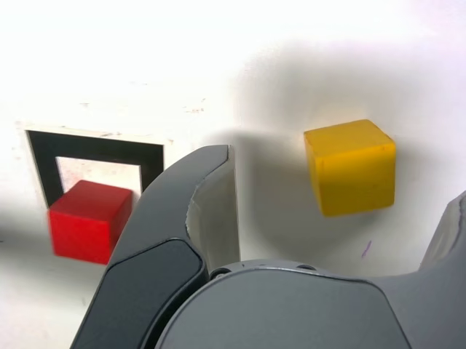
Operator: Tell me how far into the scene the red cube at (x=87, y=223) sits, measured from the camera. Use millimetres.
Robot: 181 millimeters
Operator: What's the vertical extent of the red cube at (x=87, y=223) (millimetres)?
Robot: 41 millimeters
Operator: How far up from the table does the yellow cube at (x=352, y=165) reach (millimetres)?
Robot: 41 millimeters
